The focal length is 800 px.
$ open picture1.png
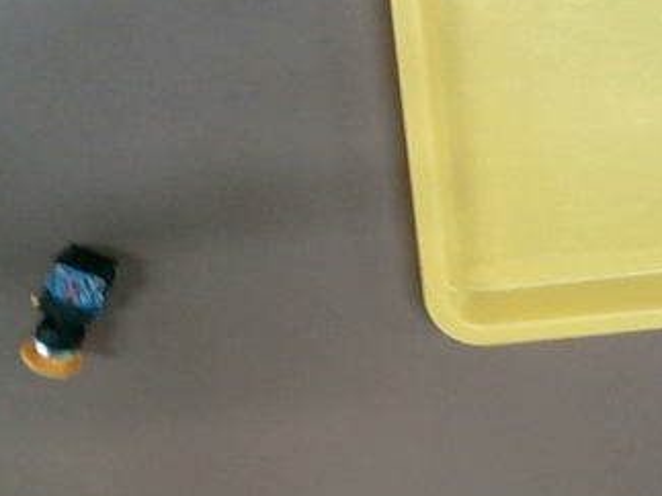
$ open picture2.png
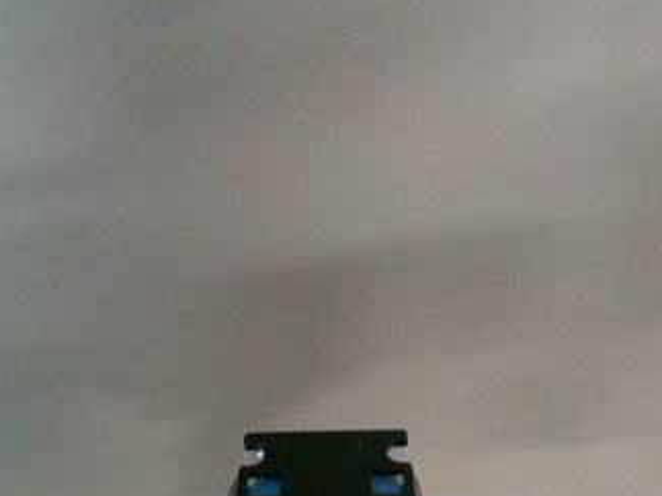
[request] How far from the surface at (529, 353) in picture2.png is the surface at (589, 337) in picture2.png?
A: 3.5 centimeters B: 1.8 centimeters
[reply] B
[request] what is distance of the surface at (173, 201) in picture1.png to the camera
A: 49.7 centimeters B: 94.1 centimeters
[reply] A
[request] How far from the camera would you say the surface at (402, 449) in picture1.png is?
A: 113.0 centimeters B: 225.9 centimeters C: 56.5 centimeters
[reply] C
